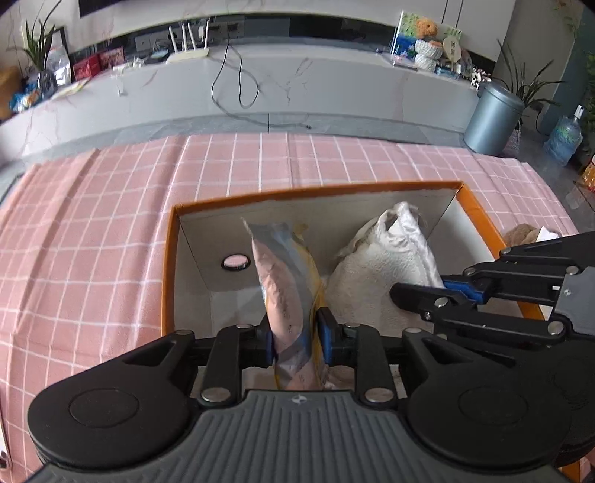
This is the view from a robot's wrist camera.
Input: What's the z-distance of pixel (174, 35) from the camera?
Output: 96.2 cm
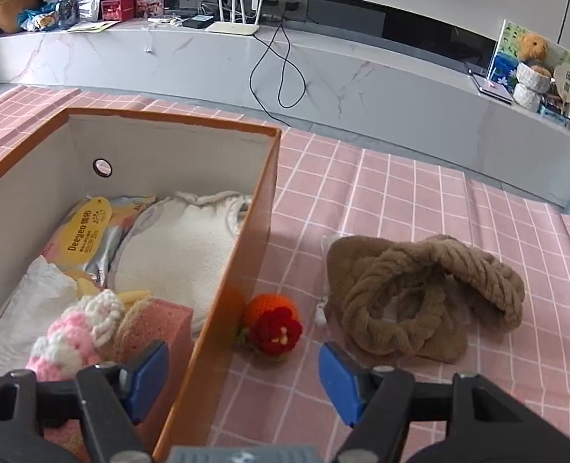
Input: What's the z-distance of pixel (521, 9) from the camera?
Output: 113.0 cm
